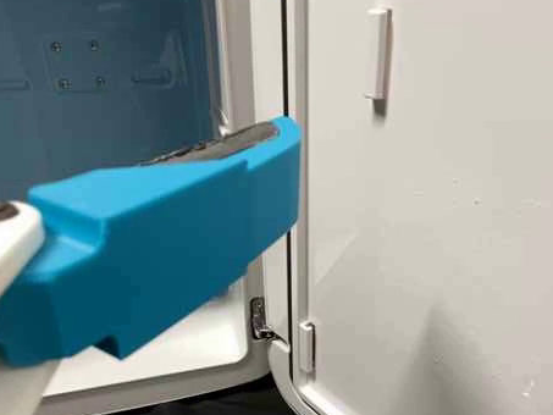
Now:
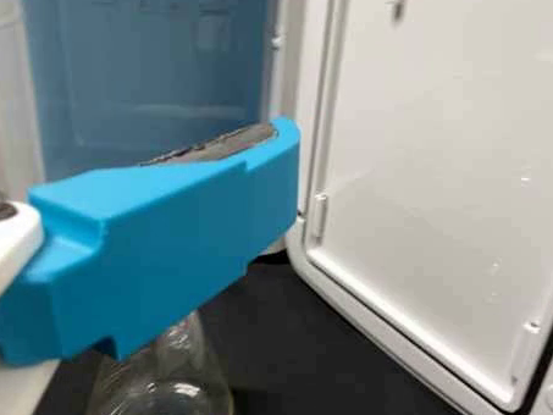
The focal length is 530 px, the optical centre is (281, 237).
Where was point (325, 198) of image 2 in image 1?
[311, 327]
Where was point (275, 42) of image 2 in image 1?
[222, 134]
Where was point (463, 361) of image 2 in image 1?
out of view
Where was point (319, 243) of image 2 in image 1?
[310, 379]
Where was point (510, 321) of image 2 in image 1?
out of view
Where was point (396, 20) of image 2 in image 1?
[377, 118]
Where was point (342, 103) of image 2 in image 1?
[317, 213]
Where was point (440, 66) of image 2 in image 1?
[450, 185]
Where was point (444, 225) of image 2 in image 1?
[483, 394]
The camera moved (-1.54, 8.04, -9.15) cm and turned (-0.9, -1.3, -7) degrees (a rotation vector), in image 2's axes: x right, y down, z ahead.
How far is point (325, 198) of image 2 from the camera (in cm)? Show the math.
Match in image 1: (311, 327)
Lens distortion: small
Without the rotation = (311, 327) rotated by (0.9, 1.3, 7) degrees = (312, 322)
Disparity in y = 322 − 198 = 124 px
Pixels from centre = 322 − 237 = 85 px
Depth = (focal length × move down − pixels from centre × move ahead) / disparity = (530 × 8.04 − 85 × (-9.15)) / 124 = (4261.2 − (-777.75)) / 124 = 5038.95 / 124 = 40.6 cm
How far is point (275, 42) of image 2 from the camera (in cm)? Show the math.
Match in image 1: (222, 134)
Lens distortion: small
Without the rotation = (222, 134) rotated by (0.9, 1.3, 7) degrees = (247, 120)
Disparity in y = 120 − 42 = 78 px
Pixels from centre = 120 − 237 = -117 px
Depth = (focal length × move down − pixels from centre × move ahead) / disparity = (530 × 8.04 − (-117) × (-9.15)) / 78 = (4261.2 − 1070.55) / 78 = 3190.65 / 78 = 40.9 cm
